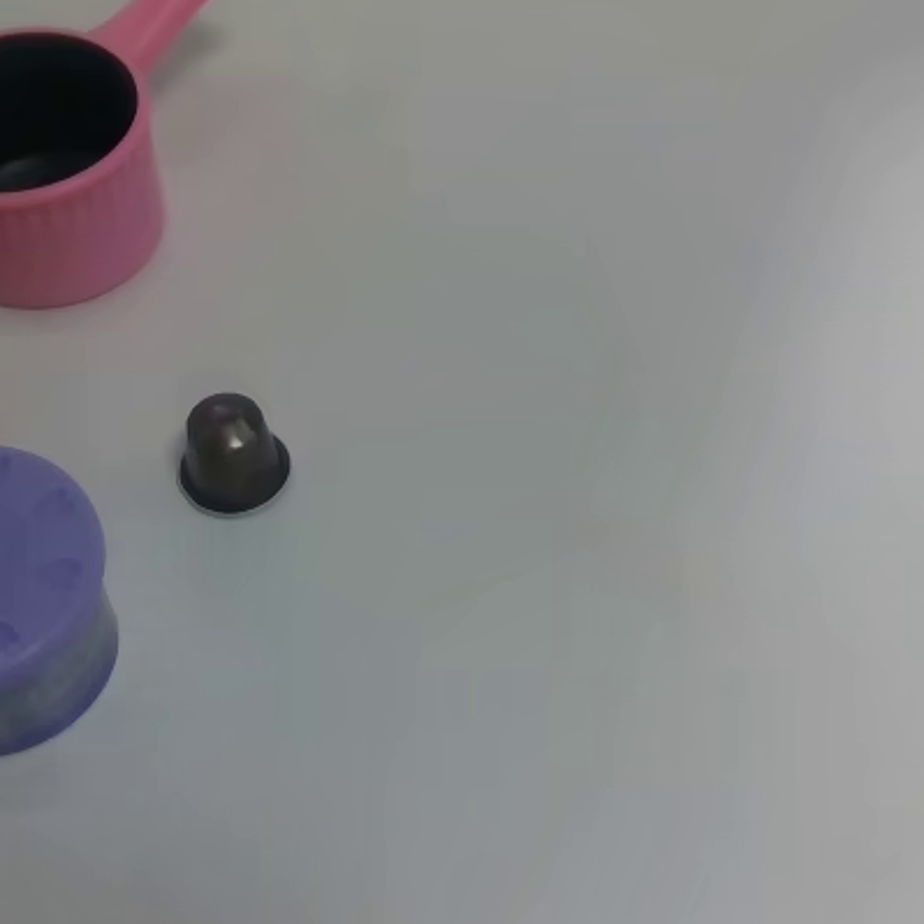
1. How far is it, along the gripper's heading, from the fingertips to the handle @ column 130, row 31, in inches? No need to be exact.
To be level with the handle @ column 130, row 31, the gripper must still advance 17 inches.
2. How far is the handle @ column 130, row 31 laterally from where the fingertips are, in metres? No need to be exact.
With respect to the gripper tips, the lateral displacement of the handle @ column 130, row 31 is 0.09 metres left.
